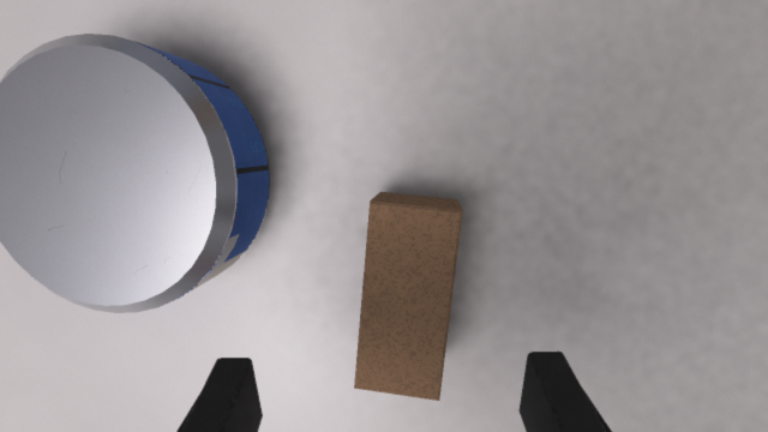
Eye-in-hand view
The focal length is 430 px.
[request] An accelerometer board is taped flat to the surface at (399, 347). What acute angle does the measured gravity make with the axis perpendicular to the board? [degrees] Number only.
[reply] 0
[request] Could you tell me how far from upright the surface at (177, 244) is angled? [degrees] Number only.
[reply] 90
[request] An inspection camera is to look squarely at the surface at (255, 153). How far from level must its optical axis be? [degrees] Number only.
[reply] 0
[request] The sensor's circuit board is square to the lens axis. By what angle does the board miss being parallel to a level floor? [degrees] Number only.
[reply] 11
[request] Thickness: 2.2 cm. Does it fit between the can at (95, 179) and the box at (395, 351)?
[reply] yes
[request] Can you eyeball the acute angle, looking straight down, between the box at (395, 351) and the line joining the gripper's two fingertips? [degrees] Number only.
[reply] 84
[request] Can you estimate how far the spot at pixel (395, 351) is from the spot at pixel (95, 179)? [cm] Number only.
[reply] 10.3
